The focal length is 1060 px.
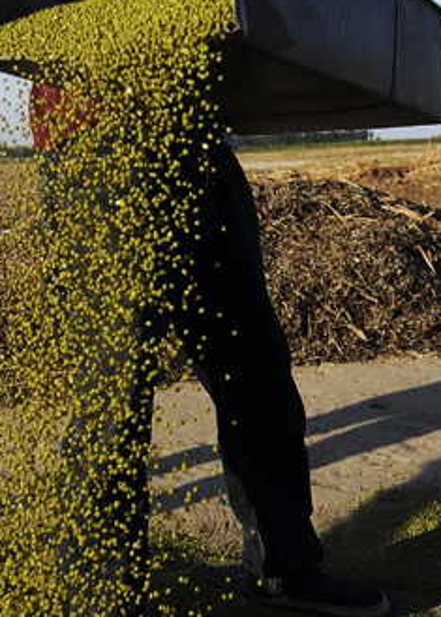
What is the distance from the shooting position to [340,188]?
5982 millimetres

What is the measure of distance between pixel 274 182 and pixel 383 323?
58.0 inches

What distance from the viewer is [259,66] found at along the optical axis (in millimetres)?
1660

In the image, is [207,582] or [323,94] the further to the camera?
[207,582]

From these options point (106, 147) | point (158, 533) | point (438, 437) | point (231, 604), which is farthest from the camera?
point (438, 437)

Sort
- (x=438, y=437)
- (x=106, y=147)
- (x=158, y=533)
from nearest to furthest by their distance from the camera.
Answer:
(x=106, y=147) → (x=158, y=533) → (x=438, y=437)

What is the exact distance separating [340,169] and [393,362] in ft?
20.6

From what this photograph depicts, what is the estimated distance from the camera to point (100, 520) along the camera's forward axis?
188cm

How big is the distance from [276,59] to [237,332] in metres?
0.68

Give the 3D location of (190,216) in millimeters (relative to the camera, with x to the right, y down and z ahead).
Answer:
(-55, -167, 1926)

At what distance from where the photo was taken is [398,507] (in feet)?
9.57

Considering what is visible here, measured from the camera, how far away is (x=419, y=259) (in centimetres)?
545

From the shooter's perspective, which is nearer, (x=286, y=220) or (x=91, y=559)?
(x=91, y=559)

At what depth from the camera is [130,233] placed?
184cm

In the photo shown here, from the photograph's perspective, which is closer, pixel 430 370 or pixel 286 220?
pixel 430 370

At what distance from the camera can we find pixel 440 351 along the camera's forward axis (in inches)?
191

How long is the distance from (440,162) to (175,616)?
9461 millimetres

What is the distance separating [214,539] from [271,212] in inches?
122

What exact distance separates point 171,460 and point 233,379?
1320 millimetres

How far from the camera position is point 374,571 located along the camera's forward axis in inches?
99.3

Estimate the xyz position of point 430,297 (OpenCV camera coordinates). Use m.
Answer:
(1.03, -0.06, 5.21)

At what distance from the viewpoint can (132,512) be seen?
1.91 metres

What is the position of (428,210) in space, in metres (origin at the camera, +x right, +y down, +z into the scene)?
(1.19, -0.56, 6.07)
